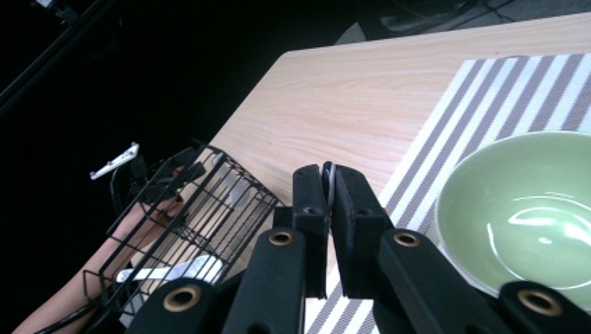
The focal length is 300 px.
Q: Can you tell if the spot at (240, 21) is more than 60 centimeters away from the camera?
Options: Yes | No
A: Yes
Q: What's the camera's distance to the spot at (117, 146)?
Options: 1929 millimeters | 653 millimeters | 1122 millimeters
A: 1122 millimeters
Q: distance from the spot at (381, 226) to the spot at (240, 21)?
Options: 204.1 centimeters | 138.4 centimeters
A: 138.4 centimeters
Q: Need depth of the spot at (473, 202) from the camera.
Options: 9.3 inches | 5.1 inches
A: 9.3 inches
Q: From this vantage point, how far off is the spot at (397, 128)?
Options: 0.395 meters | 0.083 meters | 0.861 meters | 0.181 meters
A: 0.395 meters
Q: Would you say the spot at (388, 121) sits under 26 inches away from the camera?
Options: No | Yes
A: Yes
